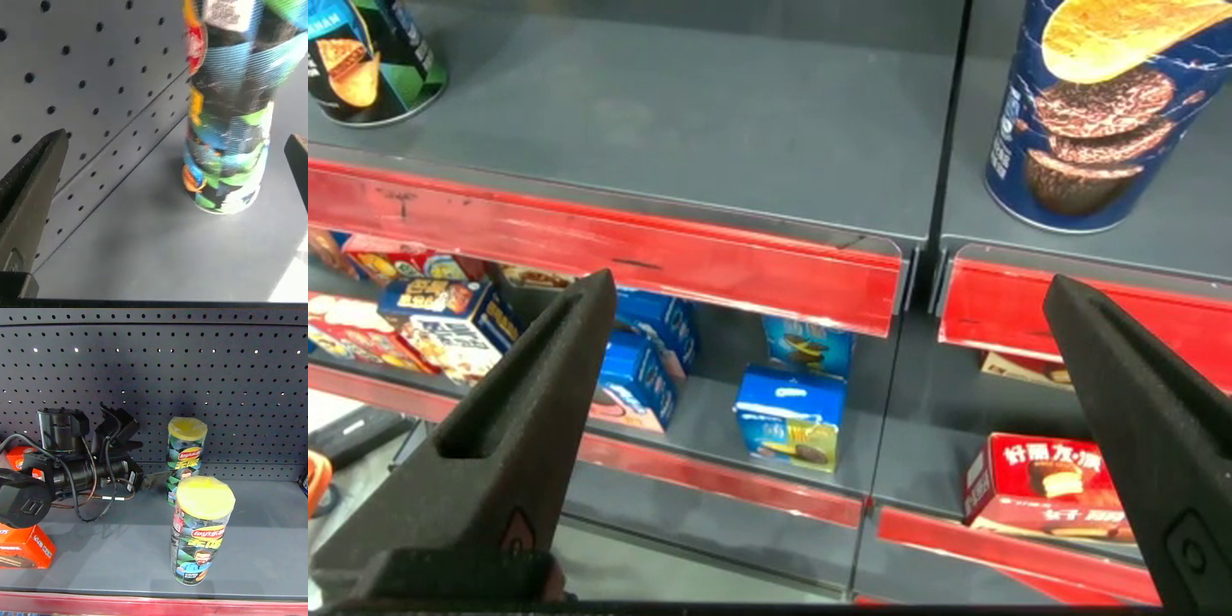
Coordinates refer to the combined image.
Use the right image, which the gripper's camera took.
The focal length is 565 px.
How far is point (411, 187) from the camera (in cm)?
28.6
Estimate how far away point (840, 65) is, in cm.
32.6
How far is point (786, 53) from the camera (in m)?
0.334
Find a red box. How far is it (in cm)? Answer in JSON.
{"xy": [1054, 483], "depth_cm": 48.1}
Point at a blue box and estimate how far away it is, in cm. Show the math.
Pixel: (789, 411)
Opposite edges: (735, 411), (840, 426)
Span in the image = sqrt((840 - 735)**2 + (426 - 411)**2) = 106 px
Physical span ~ 9.7 cm
Distance = focal length * physical span / span in the image = 565 * 9.7 / 106 = 51.7 cm
